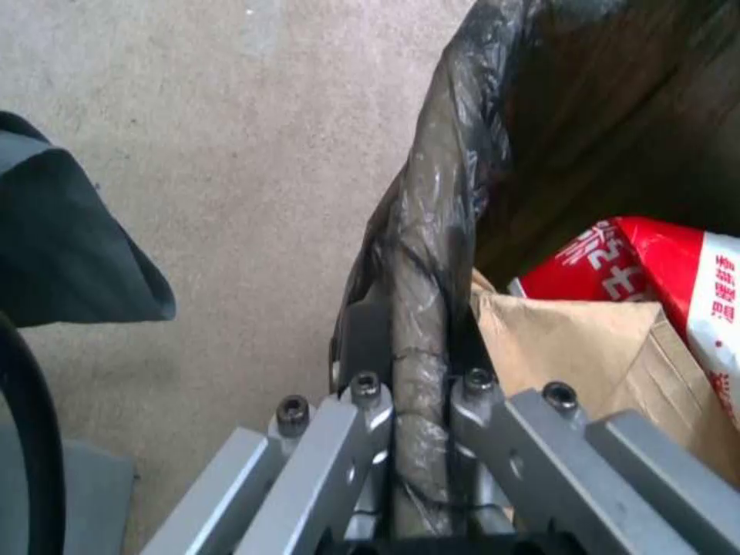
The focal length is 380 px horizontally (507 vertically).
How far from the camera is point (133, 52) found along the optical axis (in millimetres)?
500

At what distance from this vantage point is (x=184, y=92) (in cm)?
48.2

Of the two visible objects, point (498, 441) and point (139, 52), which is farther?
point (139, 52)

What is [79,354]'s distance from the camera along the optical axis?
0.390 m

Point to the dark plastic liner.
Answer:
(432,231)

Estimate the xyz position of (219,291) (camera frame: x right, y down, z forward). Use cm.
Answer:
(-16.2, 1.0, 40.6)

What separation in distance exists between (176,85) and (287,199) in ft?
0.658

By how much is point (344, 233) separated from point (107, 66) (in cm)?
36.5

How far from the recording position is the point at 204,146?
45.8cm

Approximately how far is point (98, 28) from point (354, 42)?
0.351m

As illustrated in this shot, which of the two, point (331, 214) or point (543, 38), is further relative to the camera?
point (331, 214)

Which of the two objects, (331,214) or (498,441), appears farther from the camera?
(331,214)

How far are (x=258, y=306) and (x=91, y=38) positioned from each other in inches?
15.16

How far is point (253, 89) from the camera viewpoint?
48.6 centimetres

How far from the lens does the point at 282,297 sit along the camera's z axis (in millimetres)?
407

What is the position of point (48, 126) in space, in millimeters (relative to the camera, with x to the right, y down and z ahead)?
(-397, -142, 462)

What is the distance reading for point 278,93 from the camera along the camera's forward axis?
0.485m

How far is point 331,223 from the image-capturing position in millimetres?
433
